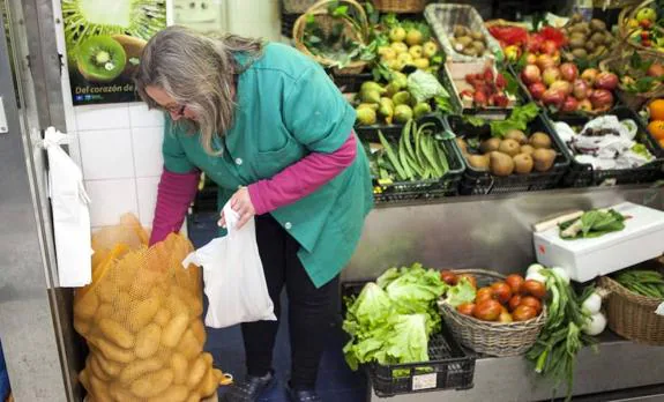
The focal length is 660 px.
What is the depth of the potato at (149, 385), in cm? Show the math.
Endpoints: (130, 391), (173, 374)
Physical span ≈ 14.7 cm
Apparent span = √((173 - 130)² + (391 - 374)²) = 46 px
Depth = focal length × physical span / apparent span = 660 × 14.7 / 46 = 210.9 cm
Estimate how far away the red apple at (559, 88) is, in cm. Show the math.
Endpoints: (550, 84), (571, 91)
Physical span ≈ 11.7 cm
Apparent span = √((571 - 550)² + (91 - 84)²) = 22 px
Depth = focal length × physical span / apparent span = 660 × 11.7 / 22 = 351.0 cm
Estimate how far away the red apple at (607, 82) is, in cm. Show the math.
Endpoints: (594, 81), (618, 81)
Physical span ≈ 12.7 cm
Apparent span = 618 - 594 = 24 px
Depth = focal length × physical span / apparent span = 660 × 12.7 / 24 = 349.2 cm
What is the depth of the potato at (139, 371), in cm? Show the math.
Endpoints: (119, 378), (160, 360)
Physical span ≈ 14.1 cm
Apparent span = √((160 - 119)² + (378 - 360)²) = 45 px
Depth = focal length × physical span / apparent span = 660 × 14.1 / 45 = 206.8 cm
